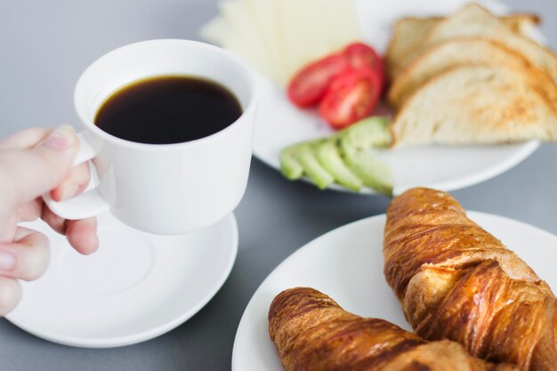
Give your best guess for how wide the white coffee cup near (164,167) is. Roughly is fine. 8 cm
